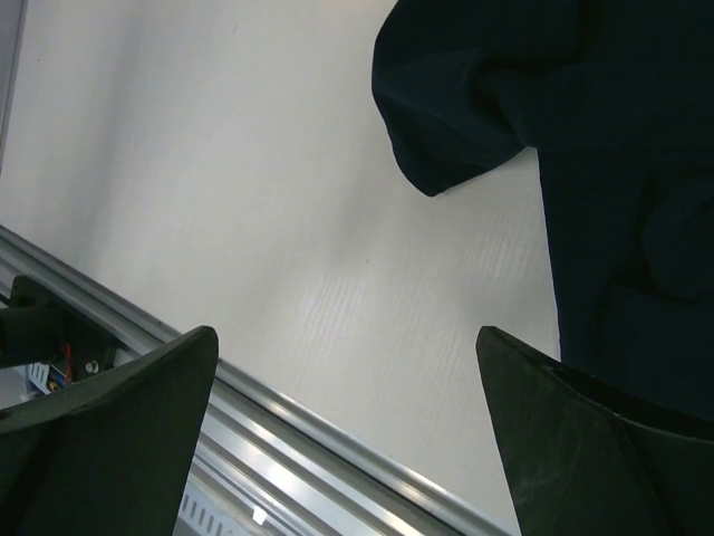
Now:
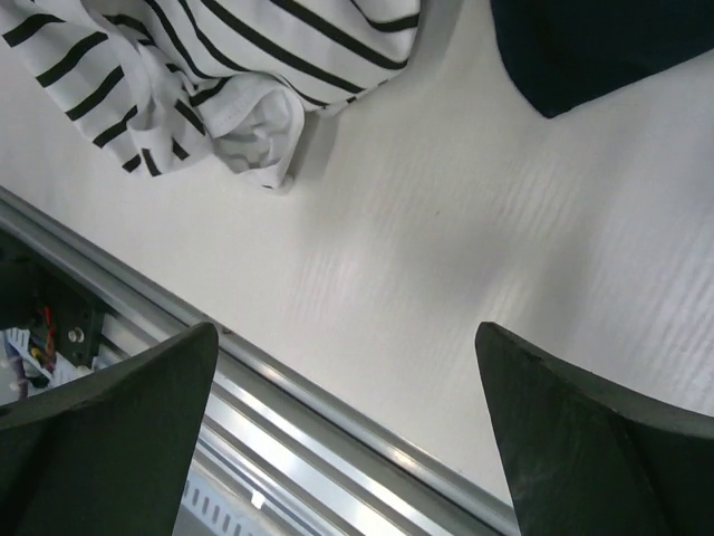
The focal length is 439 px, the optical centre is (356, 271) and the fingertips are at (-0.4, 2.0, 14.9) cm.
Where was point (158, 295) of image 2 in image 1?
[164, 332]
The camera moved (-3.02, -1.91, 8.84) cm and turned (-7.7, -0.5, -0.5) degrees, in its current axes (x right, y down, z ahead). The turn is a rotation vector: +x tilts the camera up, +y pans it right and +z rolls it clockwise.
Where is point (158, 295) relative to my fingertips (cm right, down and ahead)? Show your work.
Match in image 1: (164, 332)
Lens distortion: small
With the camera's turn undone = (164, 332) rotated by (7.7, 0.5, 0.5) degrees = (170, 271)
Parallax in y = 271 - 295 = -24 px
Pixels from centre = 271 - 271 = 0 px
Depth = (focal length * move down - pixels from centre * move ahead) / parallax = (439 * (-1.91) - 0 * 8.84) / (-24) = (-838.49 - 0) / (-24) = -838.49 / (-24) = 34.9 cm
Right of the camera ~ -15.9 cm
Down from the camera ~ 1.9 cm
From the fingertips = (right, down, depth) - fingertips = (-15.9, 1.9, 34.9) - (-0.4, 2.0, 14.9) = (-15.5, -0.1, 20.0) cm
Between the fingers? no
